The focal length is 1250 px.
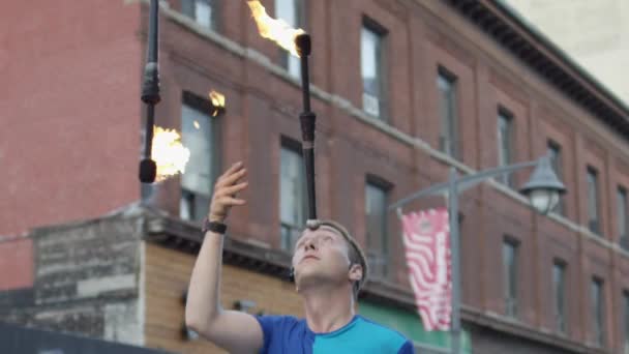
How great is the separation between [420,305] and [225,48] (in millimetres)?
6102

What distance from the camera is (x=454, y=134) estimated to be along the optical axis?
107ft

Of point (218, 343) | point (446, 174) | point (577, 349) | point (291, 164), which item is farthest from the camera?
point (577, 349)

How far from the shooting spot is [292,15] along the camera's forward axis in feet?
84.2

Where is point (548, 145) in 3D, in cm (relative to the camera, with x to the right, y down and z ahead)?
(720, -97, 3853)

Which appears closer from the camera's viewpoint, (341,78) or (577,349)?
(341,78)

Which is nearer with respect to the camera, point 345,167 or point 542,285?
point 345,167

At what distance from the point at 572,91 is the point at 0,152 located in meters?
22.8

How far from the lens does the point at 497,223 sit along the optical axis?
34062mm

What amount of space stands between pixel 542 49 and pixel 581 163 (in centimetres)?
503

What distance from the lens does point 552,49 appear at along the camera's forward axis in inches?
1490

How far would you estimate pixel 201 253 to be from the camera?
15.3 feet

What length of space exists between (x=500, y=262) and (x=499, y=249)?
334 millimetres

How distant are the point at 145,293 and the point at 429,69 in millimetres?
12740

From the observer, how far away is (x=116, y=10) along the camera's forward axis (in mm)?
21250

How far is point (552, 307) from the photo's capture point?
37.2 meters

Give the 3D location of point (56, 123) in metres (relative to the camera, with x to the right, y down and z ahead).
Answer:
(-4.43, -0.91, 21.53)

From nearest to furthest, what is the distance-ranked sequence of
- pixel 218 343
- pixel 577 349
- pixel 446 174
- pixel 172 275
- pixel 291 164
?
pixel 218 343 < pixel 172 275 < pixel 291 164 < pixel 446 174 < pixel 577 349

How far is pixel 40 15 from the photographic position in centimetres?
2217

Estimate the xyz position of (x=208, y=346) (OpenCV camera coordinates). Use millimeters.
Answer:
(-1859, 2966, 22000)

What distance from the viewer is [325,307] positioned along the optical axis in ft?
15.9

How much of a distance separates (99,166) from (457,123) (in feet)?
45.0
